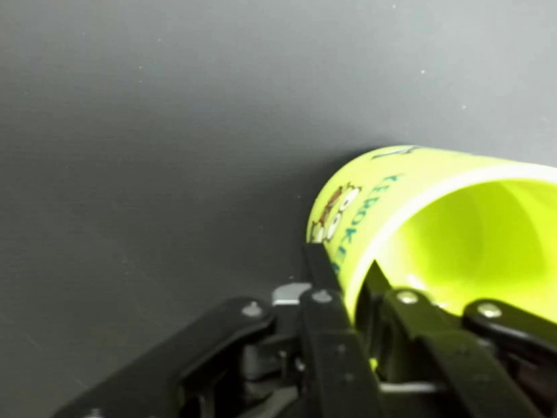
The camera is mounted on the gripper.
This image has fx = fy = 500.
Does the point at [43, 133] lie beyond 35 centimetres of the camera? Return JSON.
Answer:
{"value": false}
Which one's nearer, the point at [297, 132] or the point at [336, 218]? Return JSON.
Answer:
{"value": "point at [336, 218]"}
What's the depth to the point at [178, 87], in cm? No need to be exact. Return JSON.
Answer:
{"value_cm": 22}
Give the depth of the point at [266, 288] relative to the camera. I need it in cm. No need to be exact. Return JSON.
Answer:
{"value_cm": 24}
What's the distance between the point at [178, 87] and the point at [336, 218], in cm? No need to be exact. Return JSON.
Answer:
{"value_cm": 10}
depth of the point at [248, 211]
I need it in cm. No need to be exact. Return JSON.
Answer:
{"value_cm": 24}
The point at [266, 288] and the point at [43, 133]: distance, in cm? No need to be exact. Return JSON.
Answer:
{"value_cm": 13}
